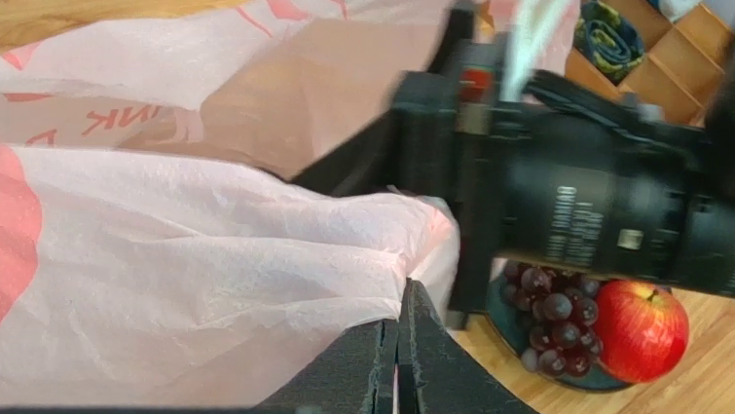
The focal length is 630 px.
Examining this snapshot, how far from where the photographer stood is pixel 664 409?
0.539 metres

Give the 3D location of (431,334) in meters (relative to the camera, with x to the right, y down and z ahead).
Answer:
(0.011, 0.022, 0.110)

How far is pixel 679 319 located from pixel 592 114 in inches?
13.63

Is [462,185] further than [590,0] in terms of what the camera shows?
No

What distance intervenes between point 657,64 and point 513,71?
59.0 cm

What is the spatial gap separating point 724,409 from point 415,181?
0.532 meters

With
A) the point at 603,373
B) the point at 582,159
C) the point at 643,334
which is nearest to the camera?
the point at 582,159

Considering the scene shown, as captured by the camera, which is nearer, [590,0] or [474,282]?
[474,282]

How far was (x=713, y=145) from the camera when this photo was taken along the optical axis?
174 millimetres

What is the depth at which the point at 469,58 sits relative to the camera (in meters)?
0.190

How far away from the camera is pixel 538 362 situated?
18.75 inches

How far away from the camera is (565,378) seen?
48.6cm

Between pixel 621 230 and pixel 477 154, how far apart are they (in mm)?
55

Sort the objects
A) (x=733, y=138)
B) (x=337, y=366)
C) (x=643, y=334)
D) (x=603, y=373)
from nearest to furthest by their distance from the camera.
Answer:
(x=337, y=366), (x=733, y=138), (x=643, y=334), (x=603, y=373)

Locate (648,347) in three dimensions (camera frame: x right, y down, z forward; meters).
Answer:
(0.210, 0.104, 0.457)

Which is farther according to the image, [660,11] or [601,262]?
[660,11]

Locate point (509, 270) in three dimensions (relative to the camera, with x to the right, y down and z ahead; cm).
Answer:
(11.5, 5.1, 50.3)

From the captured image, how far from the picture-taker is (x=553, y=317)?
46.5cm

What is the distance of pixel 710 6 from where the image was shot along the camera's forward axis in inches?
31.15

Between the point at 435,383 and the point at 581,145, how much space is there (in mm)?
130

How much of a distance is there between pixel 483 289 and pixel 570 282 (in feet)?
0.998

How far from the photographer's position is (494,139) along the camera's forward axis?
0.179 m

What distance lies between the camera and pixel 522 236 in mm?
202
